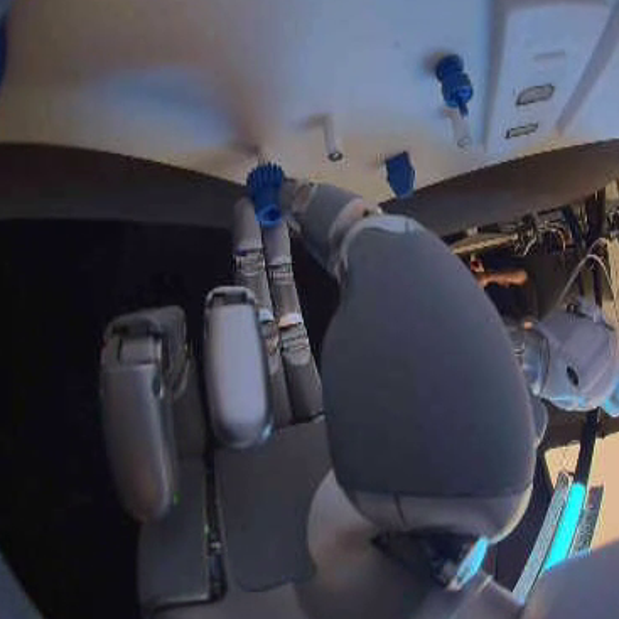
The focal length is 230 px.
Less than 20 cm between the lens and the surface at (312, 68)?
yes
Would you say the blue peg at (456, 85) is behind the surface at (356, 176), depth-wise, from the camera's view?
no
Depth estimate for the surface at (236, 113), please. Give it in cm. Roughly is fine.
9
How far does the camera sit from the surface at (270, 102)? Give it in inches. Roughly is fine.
3
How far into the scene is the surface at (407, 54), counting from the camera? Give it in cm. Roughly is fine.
6
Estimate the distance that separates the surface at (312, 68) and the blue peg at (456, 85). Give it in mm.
61
